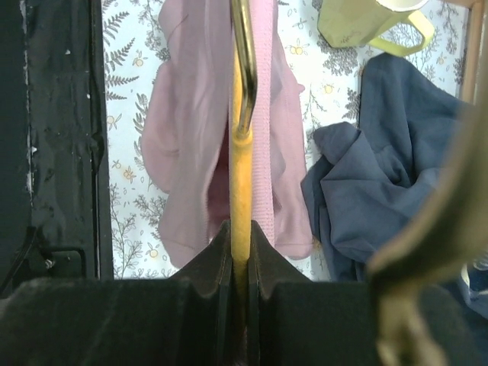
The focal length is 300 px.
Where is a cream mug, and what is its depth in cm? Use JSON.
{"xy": [349, 23], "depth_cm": 31.8}
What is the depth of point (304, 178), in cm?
37.7
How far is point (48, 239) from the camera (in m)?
0.328
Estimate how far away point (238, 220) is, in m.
0.096
